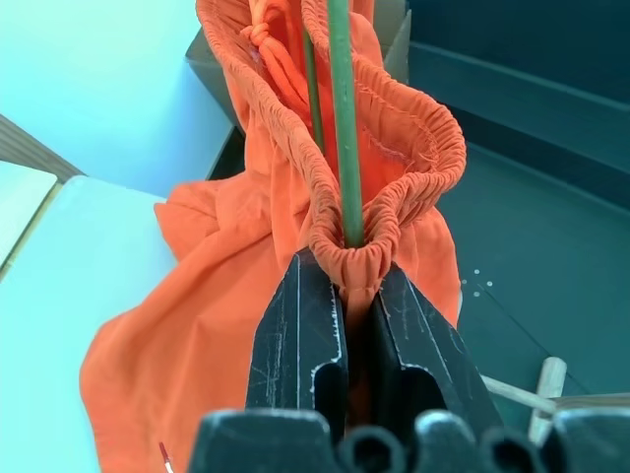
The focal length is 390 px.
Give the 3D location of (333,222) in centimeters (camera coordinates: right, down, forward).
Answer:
(0.4, -0.2, 7.4)

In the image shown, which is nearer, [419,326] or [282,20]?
[419,326]

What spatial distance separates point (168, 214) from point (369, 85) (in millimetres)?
244

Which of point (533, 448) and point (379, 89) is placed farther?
point (379, 89)

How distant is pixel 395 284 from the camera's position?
0.069 m

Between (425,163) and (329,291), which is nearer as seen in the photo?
(329,291)

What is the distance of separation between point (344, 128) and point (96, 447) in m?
0.307

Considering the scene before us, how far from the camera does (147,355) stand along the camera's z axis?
10.78 inches

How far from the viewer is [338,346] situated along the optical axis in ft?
0.195

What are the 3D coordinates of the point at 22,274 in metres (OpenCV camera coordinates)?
(-0.300, 0.041, 0.402)

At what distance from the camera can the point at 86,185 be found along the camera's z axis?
0.440 metres

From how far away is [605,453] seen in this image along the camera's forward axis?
0.045m

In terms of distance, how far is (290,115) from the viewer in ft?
0.317

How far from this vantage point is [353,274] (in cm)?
6.7

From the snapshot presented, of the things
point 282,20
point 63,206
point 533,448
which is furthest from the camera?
point 63,206

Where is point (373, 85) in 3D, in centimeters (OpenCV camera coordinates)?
(1.7, -3.9, 10.0)

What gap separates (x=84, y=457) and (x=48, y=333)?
12.2 cm

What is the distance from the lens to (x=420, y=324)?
0.064 metres

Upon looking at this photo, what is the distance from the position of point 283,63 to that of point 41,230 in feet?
1.348

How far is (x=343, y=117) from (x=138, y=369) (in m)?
0.270

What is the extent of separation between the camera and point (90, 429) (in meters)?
0.305

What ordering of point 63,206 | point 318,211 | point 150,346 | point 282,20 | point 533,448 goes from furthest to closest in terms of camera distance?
point 63,206, point 150,346, point 282,20, point 318,211, point 533,448

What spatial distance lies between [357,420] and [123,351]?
0.832 feet
